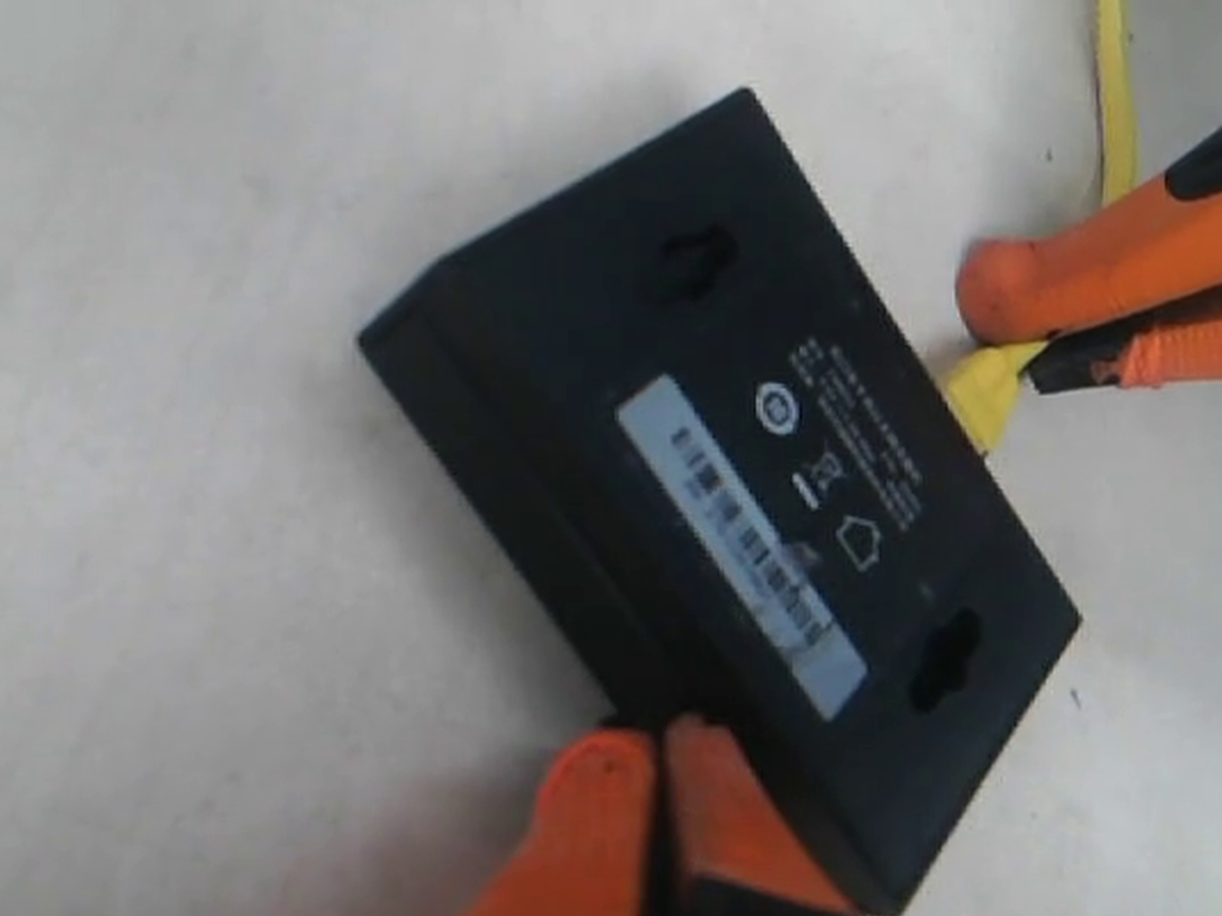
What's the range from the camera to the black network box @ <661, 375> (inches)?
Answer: 4.6 in
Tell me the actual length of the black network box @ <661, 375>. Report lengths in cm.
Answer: 8.1 cm
